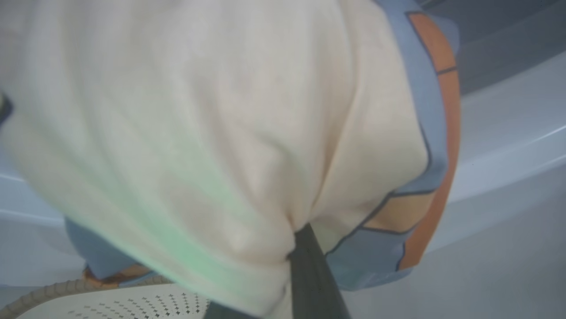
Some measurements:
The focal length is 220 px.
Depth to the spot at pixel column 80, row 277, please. 17.6 centimeters.
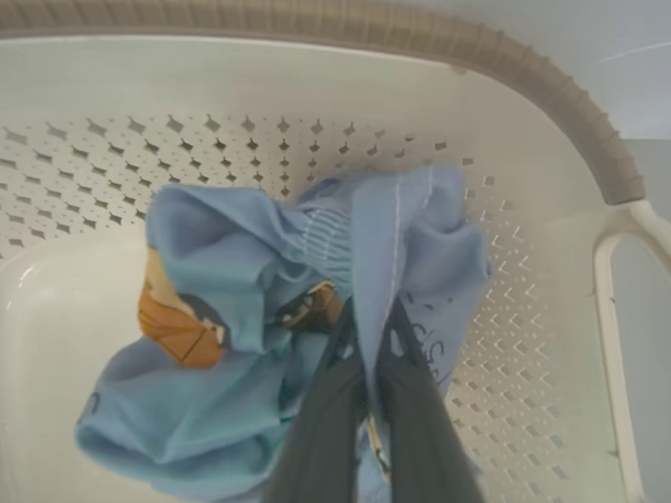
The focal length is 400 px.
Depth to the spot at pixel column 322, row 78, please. 13.5 centimeters.
